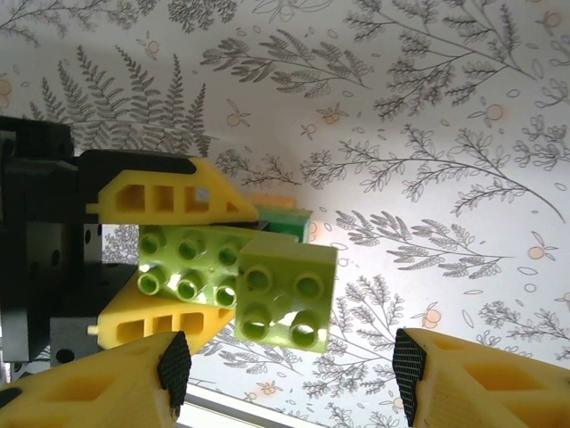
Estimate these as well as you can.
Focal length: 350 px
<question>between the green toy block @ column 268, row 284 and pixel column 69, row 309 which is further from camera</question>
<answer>pixel column 69, row 309</answer>
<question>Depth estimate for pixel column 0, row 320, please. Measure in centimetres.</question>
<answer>11.5 centimeters</answer>
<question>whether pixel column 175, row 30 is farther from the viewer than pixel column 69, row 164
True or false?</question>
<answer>true</answer>
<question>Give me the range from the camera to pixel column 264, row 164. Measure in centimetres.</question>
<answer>23.2 centimeters</answer>
